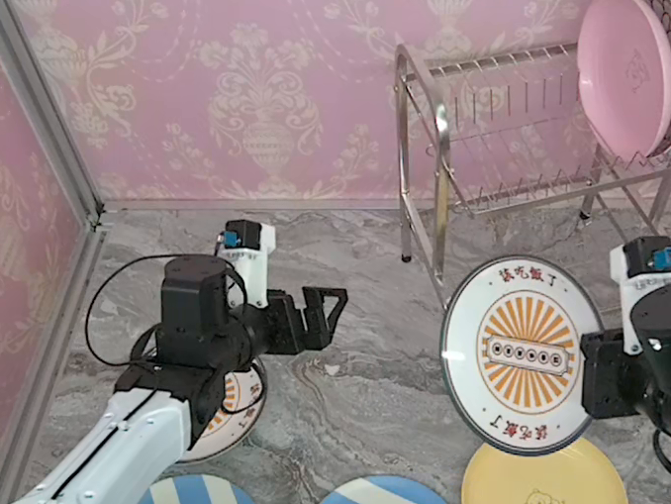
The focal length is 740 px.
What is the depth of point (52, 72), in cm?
108.0
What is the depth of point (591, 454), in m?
0.930
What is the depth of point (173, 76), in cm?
108.1
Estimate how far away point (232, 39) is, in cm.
103.7
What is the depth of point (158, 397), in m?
0.612
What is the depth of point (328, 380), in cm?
102.2
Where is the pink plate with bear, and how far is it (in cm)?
(612, 50), 90.5 cm
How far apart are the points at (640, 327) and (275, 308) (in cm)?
40.7
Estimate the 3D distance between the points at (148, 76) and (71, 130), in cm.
17.8
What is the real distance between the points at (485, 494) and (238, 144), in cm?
66.2
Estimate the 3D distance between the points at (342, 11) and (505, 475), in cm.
64.9
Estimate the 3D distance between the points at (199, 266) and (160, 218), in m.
0.580
